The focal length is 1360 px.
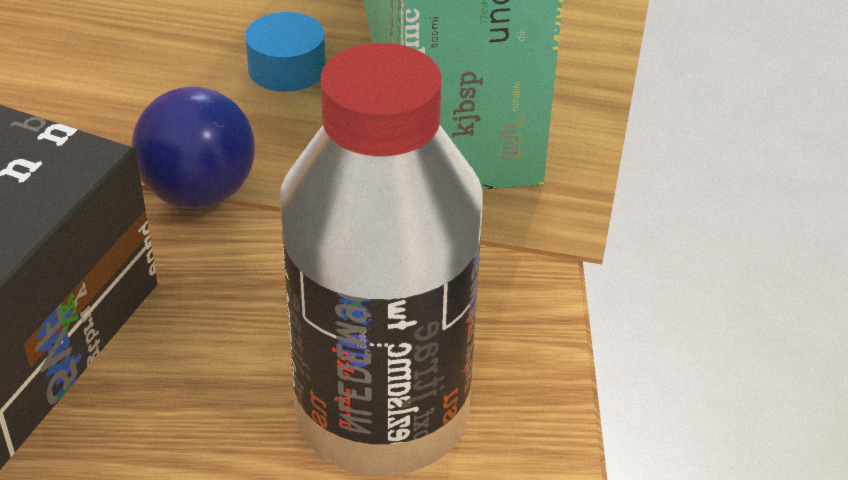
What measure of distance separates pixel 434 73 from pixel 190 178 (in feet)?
0.480

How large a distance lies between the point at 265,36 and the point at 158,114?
0.290 feet

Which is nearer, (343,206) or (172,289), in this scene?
(343,206)

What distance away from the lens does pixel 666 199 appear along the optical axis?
5.384 ft

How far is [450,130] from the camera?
473mm

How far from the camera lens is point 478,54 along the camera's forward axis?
45.2cm

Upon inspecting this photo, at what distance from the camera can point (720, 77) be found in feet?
5.989

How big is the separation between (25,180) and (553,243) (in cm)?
18.0

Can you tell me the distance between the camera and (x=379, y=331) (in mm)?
360

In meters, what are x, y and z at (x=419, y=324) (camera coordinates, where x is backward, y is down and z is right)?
(-0.361, 0.023, -0.001)

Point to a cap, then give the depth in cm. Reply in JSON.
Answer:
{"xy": [285, 51], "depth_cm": 52.7}

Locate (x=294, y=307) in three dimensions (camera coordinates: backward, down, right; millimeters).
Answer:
(-374, 19, -36)

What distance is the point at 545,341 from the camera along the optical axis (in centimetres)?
44.4

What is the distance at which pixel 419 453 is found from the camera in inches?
15.72

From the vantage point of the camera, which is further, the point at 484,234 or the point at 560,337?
the point at 484,234

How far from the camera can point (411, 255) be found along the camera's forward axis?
1.127ft

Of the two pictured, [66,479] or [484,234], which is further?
[484,234]

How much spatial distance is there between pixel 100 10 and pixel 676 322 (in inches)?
40.28
